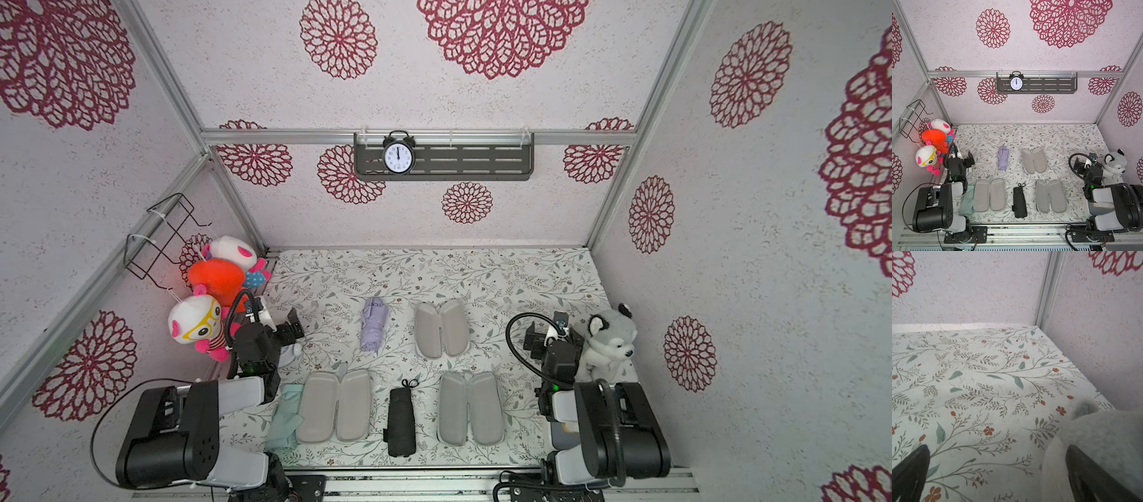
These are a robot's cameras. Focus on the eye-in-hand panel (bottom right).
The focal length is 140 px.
Straight-line distance, gripper fingertips to the grey husky plush at (x=1125, y=446)?
Answer: roughly 3.1 inches
